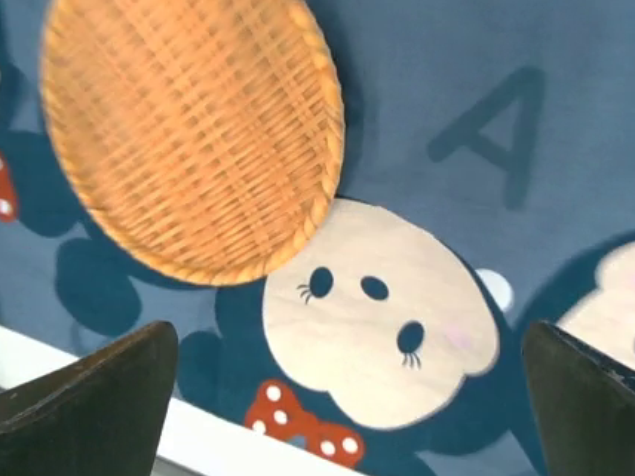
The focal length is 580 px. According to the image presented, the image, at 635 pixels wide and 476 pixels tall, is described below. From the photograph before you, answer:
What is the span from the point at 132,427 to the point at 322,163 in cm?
17.3

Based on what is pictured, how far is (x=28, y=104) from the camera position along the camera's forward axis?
0.362 metres

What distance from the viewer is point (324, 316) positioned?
321 mm

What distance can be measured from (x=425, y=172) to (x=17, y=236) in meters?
0.292

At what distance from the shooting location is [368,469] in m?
0.343

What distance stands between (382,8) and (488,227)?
109 millimetres

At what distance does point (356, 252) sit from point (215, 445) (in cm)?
18.9

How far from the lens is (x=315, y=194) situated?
0.278 meters

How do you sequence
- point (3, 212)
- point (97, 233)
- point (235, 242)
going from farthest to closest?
point (3, 212), point (97, 233), point (235, 242)

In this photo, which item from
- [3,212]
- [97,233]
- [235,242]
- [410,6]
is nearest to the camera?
[410,6]

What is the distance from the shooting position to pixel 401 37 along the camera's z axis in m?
0.254

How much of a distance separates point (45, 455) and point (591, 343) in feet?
0.787

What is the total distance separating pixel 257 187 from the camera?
0.994ft

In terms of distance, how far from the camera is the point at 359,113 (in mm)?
273

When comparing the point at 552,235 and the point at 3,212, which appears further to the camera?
the point at 3,212

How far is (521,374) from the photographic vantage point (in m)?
0.280

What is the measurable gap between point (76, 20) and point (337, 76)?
148 millimetres

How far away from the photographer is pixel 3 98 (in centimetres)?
37.0

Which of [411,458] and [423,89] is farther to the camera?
[411,458]

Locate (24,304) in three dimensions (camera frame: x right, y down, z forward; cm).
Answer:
(-21.0, 4.8, 43.2)

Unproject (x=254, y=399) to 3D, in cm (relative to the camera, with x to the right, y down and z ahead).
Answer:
(-3.9, 10.1, 36.4)

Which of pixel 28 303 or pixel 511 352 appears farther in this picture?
pixel 28 303

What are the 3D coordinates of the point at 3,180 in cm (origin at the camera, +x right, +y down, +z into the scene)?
(-20.5, -3.8, 39.6)
